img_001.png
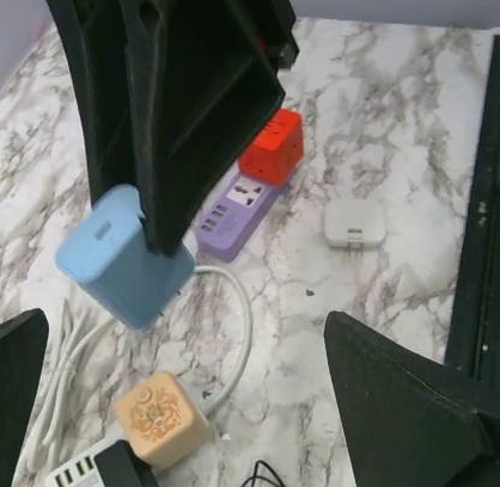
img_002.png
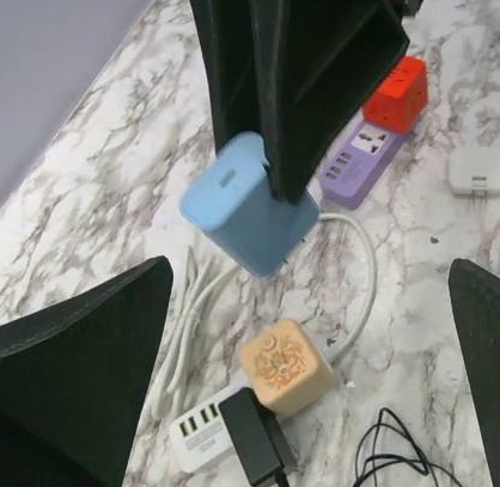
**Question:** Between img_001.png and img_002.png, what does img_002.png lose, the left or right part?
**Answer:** right

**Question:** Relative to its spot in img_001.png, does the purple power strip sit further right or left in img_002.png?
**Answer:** right

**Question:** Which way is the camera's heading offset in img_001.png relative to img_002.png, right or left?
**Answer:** right

